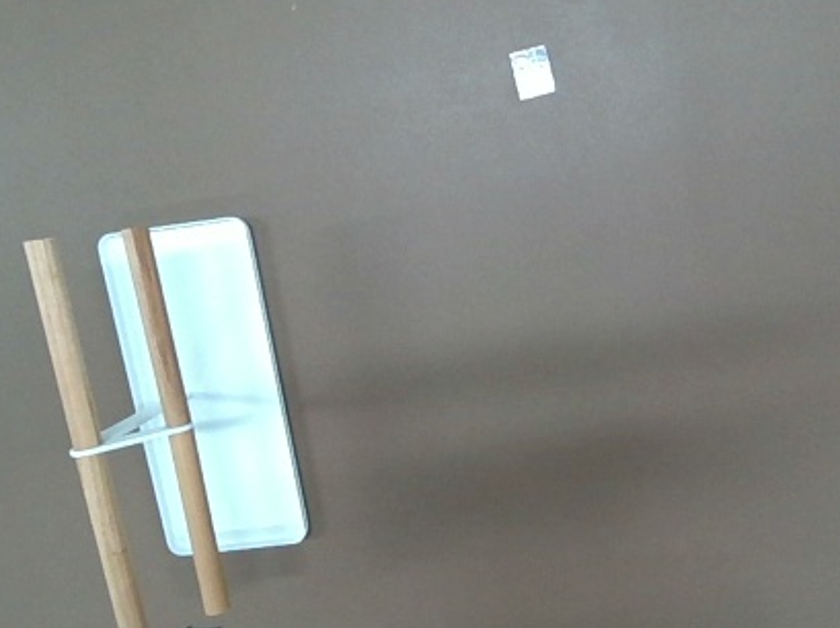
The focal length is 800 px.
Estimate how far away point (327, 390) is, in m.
0.575
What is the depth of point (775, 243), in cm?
54.4
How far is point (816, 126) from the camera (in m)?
0.528
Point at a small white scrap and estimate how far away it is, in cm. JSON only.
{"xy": [532, 72], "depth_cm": 52.9}
